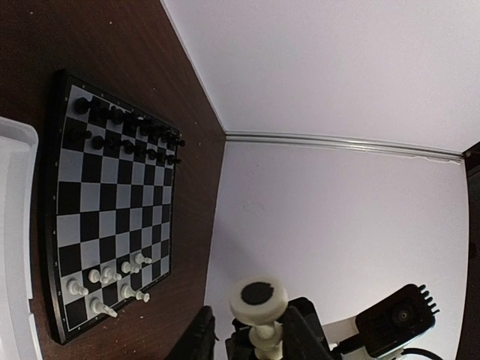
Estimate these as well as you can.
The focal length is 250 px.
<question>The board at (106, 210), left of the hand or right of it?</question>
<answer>Aligning the TCP with the board at (106, 210) requires a shift to the left.</answer>
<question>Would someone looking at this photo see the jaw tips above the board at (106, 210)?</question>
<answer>No.</answer>
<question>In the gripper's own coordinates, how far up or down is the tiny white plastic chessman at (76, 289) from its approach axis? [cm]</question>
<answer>The up/down offset of the tiny white plastic chessman at (76, 289) from the tool axis, in the gripper's own frame, is 9.5 centimetres down.</answer>
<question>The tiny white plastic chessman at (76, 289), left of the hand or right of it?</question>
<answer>Aligning the TCP with the tiny white plastic chessman at (76, 289) requires a shift to the left.</answer>
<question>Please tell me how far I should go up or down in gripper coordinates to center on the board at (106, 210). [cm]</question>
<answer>In gripper coordinates, the vertical correction needed to align with the board at (106, 210) is 4.9 centimetres down.</answer>
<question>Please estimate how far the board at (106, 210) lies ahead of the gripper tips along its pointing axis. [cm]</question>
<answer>Only counting the approach direction, the board at (106, 210) is forward of the fingertip plane by 16.9 centimetres.</answer>
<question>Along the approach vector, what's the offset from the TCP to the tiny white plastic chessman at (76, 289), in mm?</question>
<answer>Depth-wise, along the approach, the tiny white plastic chessman at (76, 289) lies in front of the fingers by 80 millimetres.</answer>
